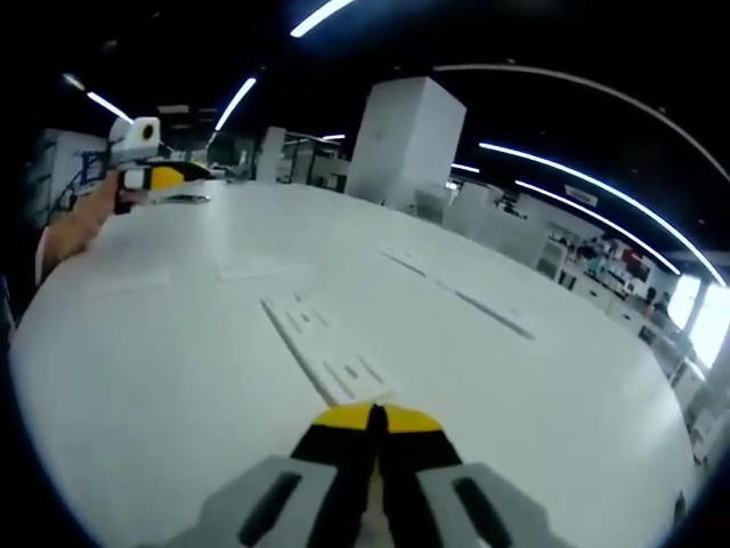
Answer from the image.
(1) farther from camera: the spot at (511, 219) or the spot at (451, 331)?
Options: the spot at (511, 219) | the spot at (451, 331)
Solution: the spot at (511, 219)
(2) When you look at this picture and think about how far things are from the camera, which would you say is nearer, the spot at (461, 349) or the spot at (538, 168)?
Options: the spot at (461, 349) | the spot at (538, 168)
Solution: the spot at (461, 349)
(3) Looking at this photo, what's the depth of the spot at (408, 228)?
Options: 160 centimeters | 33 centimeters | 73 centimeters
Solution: 73 centimeters
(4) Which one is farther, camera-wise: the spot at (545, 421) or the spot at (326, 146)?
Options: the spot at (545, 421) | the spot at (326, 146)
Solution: the spot at (326, 146)
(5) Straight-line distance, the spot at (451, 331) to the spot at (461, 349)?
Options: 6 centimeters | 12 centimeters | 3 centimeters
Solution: 3 centimeters
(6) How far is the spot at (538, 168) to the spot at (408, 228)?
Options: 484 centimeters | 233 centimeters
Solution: 484 centimeters
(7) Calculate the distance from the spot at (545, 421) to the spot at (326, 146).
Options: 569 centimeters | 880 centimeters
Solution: 569 centimeters
